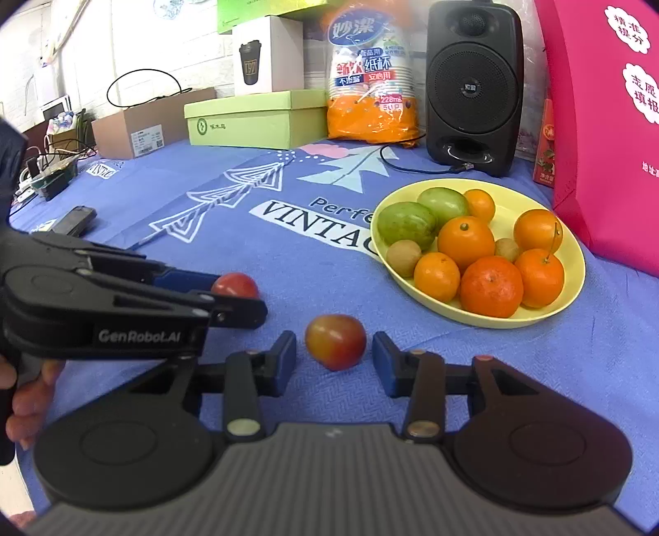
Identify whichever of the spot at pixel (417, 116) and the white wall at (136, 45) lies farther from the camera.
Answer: My answer is the white wall at (136, 45).
